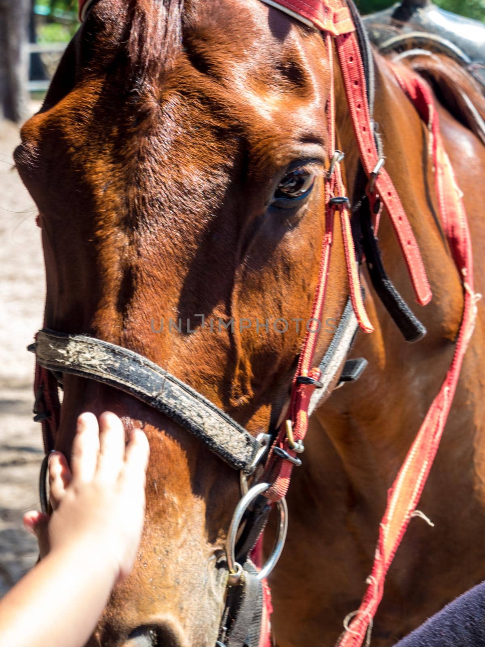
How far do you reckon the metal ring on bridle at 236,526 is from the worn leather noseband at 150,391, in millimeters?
roughly 139 millimeters
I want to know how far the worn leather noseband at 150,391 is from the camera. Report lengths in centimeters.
Estimated at 74.1 centimeters.
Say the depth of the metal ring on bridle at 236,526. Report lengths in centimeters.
Roughly 80.1 centimeters from the viewpoint.
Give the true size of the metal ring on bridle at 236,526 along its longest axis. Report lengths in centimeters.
It's 7.6 centimeters long.
